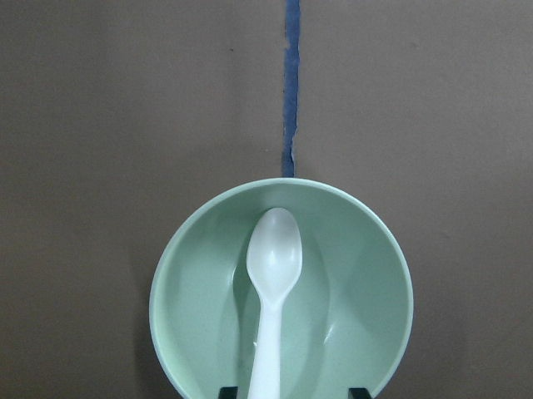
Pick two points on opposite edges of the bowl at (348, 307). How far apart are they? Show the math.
Actual size ~ 14.1 cm
Edge pixels: (151, 288), (411, 288)
Apparent size = 411 - 151 = 260 px
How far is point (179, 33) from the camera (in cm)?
24.6
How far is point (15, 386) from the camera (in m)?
0.251
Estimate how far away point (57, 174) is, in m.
0.246
